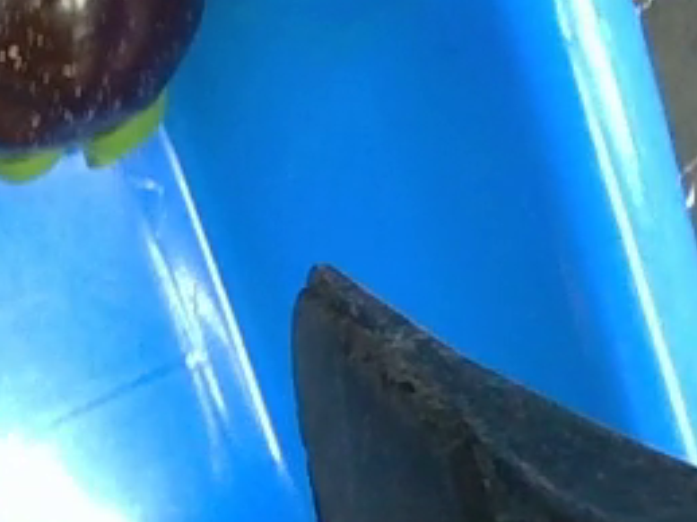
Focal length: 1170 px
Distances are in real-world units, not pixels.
Could you work out the distance between the spot at pixel (286, 90) and the spot at pixel (596, 364)?

7.3 cm

distance from camera to the spot at pixel (596, 364)?

17.2 cm

What is the distance between the camera and the spot at pixel (273, 211)?

23.9 cm

Which is nearer in depth, the spot at pixel (585, 203) or the spot at pixel (178, 402)?

The spot at pixel (585, 203)

Given the spot at pixel (598, 232) and the spot at pixel (286, 90), return the one farther from the camera.

The spot at pixel (286, 90)

How far into the scene is the spot at pixel (200, 380), counting from the camera?

27.6 cm

